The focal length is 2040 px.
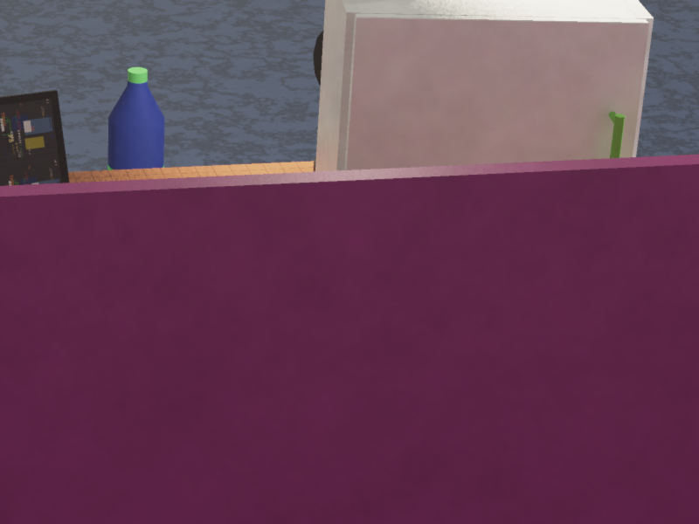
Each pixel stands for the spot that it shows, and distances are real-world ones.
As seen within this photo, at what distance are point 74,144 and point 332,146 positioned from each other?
2912 millimetres

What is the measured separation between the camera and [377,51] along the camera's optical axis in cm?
217.2

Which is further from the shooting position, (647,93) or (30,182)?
(647,93)

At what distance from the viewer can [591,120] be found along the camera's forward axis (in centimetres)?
223.8

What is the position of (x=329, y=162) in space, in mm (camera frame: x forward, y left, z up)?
(2294, 22, 112)

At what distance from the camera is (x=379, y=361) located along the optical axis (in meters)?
1.58

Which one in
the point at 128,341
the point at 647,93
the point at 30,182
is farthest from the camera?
the point at 647,93

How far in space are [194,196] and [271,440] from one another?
0.724ft

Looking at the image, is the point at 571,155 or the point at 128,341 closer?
the point at 128,341

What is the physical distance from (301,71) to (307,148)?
0.60 metres

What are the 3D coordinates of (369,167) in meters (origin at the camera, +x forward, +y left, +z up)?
(2.226, -0.022, 0.104)

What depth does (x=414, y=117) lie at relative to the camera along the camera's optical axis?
86.97 inches

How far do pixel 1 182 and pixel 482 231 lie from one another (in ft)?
2.65

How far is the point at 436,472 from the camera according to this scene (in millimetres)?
1642

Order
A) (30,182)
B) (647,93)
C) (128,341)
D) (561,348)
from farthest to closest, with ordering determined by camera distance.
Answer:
(647,93), (30,182), (561,348), (128,341)

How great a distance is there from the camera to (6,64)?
5625mm

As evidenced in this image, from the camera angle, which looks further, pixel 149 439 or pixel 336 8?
pixel 336 8

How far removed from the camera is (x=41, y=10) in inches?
239.81

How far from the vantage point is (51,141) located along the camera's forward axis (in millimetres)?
2234

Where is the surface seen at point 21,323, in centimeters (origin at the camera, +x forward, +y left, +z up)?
(148.8, 24.0, -4.5)

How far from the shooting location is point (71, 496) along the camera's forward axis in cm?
155.9

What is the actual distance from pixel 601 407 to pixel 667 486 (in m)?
0.11

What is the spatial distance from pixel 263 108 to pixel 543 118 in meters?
3.24
